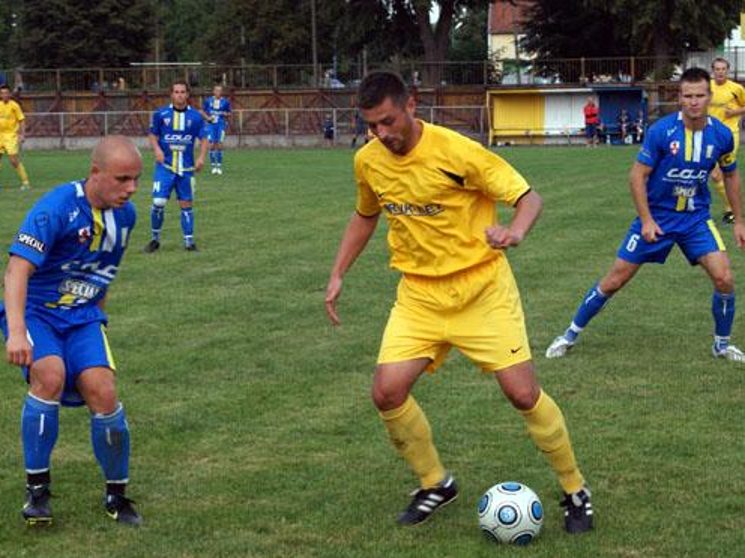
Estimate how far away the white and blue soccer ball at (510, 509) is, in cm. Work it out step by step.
Endpoints: (477, 512), (543, 512)
Physical size: about 28.5 cm
Apparent size = 543 - 477 = 66 px
Focal length: about 1370 px
Distance = focal length * physical size / apparent size = 1370 * 28.5 / 66 = 591.6 cm
